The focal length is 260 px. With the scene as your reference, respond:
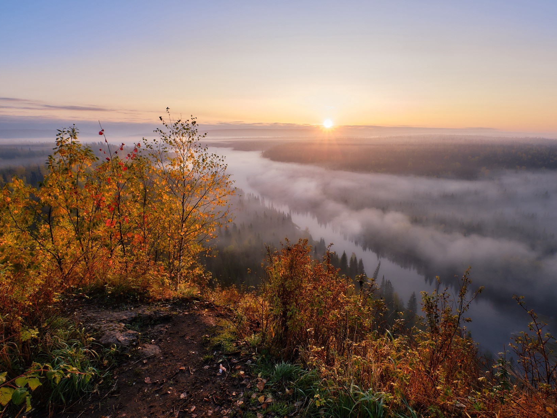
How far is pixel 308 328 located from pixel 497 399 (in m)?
3.86

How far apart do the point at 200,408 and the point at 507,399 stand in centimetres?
559

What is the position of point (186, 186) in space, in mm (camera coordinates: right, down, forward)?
(-5075, -1253, 14624)

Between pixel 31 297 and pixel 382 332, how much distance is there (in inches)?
397

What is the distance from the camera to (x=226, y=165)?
47.7 ft

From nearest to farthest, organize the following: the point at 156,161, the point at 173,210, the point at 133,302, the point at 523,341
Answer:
the point at 523,341
the point at 133,302
the point at 156,161
the point at 173,210

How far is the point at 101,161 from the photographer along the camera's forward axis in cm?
1213

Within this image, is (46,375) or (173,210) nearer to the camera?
(46,375)

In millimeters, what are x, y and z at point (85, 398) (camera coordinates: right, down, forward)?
(-3598, 3561, 5045)

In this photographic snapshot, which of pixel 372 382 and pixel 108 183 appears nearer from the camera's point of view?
pixel 372 382

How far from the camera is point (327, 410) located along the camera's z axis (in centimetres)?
476

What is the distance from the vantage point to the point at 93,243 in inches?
455

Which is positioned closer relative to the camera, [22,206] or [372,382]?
[372,382]

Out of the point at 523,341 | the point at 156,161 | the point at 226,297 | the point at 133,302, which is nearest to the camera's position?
the point at 523,341

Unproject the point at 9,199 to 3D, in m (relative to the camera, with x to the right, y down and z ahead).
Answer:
(-9.30, -0.31, 9.55)

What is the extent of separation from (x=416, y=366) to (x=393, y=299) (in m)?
83.6

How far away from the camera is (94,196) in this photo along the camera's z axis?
1064cm

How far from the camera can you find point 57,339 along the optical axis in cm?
561

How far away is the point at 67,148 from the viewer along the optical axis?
9.92m

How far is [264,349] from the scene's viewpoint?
6701 millimetres

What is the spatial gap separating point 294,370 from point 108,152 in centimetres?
1350

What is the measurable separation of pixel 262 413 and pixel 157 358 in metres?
3.01

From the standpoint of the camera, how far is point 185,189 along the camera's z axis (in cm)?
1450
